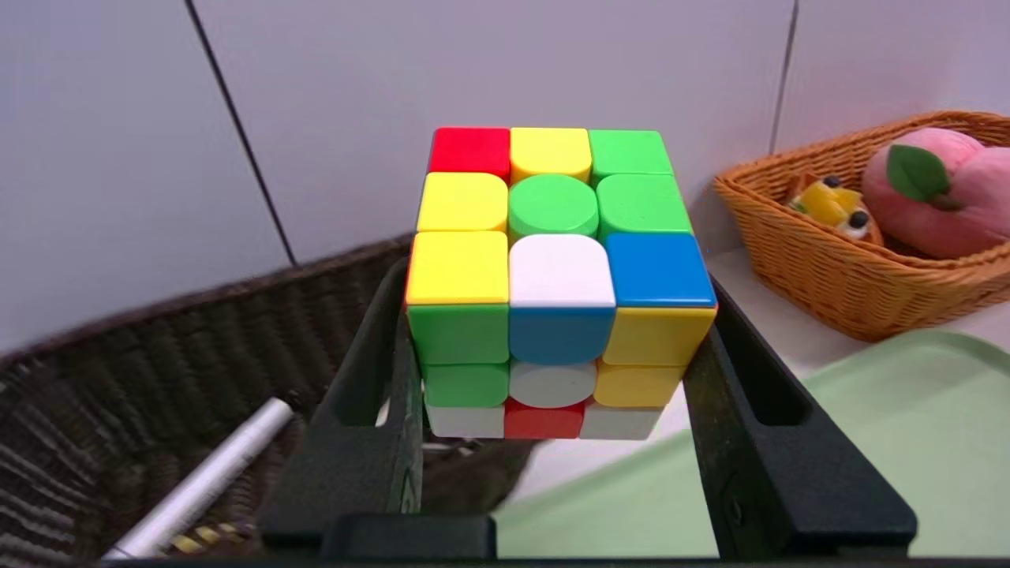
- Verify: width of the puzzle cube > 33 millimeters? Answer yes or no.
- yes
